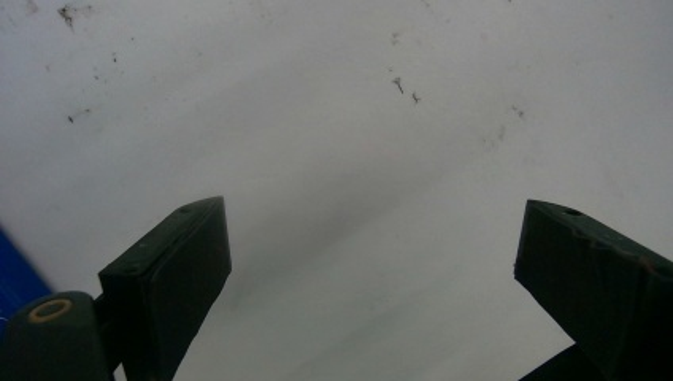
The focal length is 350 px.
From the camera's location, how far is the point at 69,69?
0.145 meters

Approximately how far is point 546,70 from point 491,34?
0.033 meters

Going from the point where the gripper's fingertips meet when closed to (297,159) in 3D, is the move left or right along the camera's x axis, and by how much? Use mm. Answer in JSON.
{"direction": "left", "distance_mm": 28}

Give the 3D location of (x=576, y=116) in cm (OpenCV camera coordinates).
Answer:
(11.9, -3.7, 17.0)

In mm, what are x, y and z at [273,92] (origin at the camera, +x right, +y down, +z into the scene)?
(-28, -44, 154)

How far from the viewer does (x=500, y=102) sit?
6.50 inches

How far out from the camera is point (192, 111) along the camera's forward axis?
0.151 metres

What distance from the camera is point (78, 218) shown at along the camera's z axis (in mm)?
151

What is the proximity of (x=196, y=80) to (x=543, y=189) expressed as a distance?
17.3 cm

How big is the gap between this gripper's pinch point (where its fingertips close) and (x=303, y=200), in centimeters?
5.3

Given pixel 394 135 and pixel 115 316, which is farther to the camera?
pixel 394 135

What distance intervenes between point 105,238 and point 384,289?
0.130 meters

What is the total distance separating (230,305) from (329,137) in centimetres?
9.1

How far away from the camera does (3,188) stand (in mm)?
146

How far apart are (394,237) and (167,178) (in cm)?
10.8

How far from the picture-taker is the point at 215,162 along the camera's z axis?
154mm

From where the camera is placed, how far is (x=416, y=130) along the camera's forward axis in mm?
162

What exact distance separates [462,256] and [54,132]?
0.193 m

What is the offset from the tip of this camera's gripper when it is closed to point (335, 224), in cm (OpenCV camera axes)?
(-1.0, 0.8, 4.9)

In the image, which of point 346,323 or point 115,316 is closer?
point 115,316

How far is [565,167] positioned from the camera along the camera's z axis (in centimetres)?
17.2

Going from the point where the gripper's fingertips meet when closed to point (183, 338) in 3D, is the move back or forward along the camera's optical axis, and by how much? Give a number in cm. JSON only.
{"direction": "back", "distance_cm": 4.2}

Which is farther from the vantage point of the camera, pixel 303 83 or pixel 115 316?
pixel 303 83

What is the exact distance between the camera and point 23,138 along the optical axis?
0.478 feet

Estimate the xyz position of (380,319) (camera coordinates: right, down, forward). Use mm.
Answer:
(21, 63, 169)
